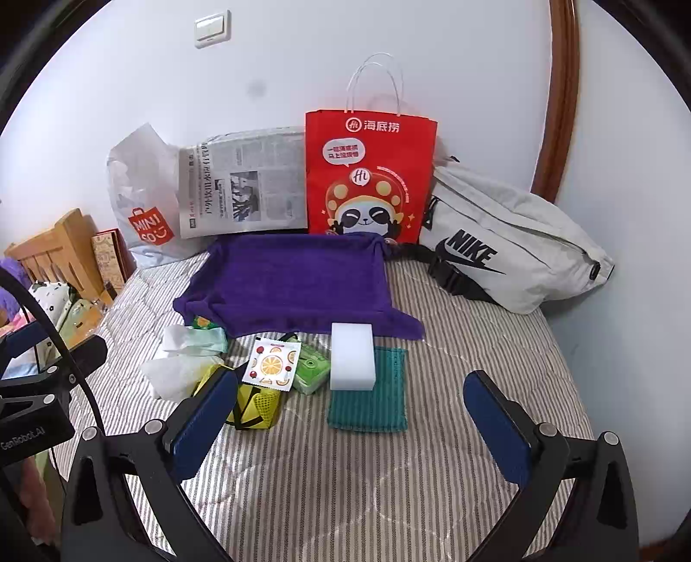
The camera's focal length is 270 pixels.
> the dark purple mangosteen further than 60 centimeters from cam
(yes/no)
I can't tell, because I don't see any dark purple mangosteen.
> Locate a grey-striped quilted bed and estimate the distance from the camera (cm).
(475, 346), 37 centimeters
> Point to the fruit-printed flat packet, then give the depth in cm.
(272, 363), 30 centimeters
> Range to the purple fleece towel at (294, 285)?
45 centimeters
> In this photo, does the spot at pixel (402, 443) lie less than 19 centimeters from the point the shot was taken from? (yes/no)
No
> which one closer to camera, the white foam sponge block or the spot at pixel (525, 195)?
The white foam sponge block
